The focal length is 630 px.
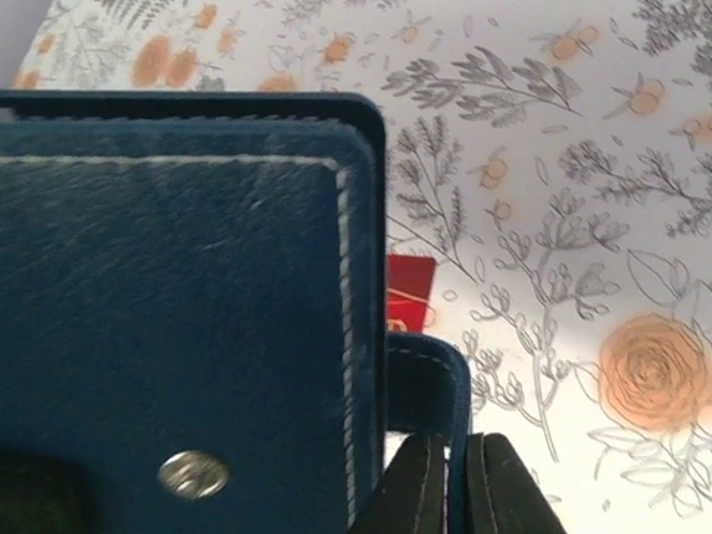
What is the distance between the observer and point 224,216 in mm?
72

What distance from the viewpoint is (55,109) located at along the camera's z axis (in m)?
0.08

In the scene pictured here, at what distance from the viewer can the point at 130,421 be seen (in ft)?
0.29

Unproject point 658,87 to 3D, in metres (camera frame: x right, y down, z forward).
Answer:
(0.117, -0.070, 0.229)

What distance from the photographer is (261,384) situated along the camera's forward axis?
0.09 m

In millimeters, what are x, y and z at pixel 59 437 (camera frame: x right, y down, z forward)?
(-38, 22, 89)

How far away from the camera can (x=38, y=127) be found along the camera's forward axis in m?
0.07

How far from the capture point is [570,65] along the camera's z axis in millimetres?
256

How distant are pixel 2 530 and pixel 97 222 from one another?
4.6 cm

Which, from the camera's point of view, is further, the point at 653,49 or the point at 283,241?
the point at 653,49

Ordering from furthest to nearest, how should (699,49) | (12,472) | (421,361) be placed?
(699,49) > (421,361) > (12,472)

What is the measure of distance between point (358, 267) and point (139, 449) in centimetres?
4.0

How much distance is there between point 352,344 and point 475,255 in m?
0.19

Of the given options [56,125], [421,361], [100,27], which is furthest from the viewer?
[100,27]

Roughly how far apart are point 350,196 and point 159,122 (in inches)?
0.84

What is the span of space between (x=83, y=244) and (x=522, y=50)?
24.4 centimetres

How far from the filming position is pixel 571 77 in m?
0.25

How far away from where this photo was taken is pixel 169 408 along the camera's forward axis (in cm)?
8.7

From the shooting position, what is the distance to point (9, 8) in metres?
0.61

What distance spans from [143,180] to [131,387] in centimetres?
2.9

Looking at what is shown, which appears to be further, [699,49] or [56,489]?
[699,49]

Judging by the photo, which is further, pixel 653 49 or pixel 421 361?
pixel 653 49

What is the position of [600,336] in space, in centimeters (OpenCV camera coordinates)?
(8.9, 2.5, 21.9)
